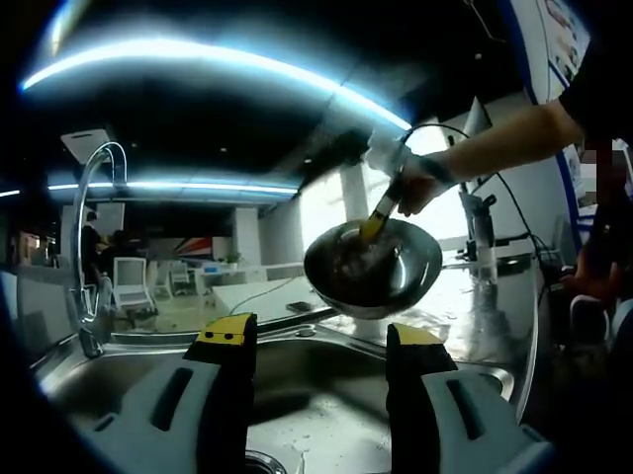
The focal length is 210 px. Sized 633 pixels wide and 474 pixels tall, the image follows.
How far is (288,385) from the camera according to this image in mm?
336

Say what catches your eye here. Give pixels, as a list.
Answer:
- curved faucet [81,217]
- drain [262,462]
- steel sink [297,394]
- shiny steel bowl [374,268]

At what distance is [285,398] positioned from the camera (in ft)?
1.054

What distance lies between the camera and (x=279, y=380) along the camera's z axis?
330 millimetres

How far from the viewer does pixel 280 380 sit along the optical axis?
332 mm

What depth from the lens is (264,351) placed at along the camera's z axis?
33.4cm

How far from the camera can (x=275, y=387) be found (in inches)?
12.66
